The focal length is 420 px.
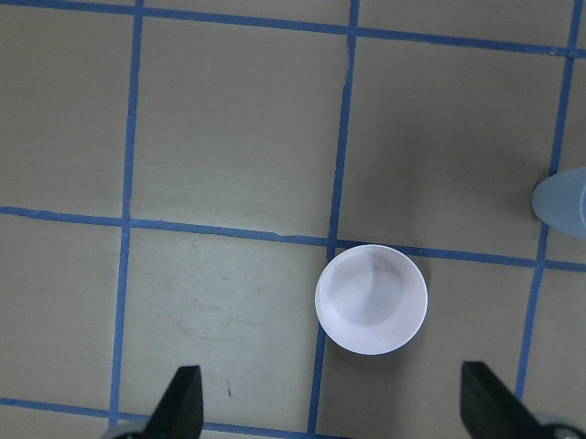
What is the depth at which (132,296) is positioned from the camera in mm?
499

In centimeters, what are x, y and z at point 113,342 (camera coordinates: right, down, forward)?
(-21.6, 14.4, 50.4)

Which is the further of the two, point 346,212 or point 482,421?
point 346,212

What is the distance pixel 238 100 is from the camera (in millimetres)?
476

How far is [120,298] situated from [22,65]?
0.29 metres

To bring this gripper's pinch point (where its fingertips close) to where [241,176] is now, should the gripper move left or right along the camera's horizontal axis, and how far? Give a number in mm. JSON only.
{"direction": "left", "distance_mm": 74}

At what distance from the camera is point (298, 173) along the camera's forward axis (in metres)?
0.48

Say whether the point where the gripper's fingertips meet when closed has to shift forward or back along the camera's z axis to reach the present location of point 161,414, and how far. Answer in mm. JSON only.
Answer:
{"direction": "back", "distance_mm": 46}

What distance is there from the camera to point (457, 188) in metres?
0.48

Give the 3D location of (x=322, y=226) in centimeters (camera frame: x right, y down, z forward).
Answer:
(3.1, 0.6, 48.7)

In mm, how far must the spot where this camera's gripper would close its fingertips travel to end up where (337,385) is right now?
372

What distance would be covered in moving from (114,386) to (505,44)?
598 mm

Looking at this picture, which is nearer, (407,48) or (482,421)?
(482,421)

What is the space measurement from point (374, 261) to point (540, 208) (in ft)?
0.61

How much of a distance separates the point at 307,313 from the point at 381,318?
86 mm

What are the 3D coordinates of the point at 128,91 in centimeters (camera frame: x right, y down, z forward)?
(-18.8, -14.7, 47.8)

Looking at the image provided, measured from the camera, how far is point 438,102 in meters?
0.47

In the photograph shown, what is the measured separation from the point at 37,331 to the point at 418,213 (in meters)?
0.47

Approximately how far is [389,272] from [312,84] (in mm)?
228

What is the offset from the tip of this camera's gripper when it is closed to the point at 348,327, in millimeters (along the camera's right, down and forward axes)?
(48, 64, 323)

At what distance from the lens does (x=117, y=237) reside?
493 millimetres

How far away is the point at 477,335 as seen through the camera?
0.49 m

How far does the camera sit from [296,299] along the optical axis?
49.6cm

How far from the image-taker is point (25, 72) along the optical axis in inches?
18.79
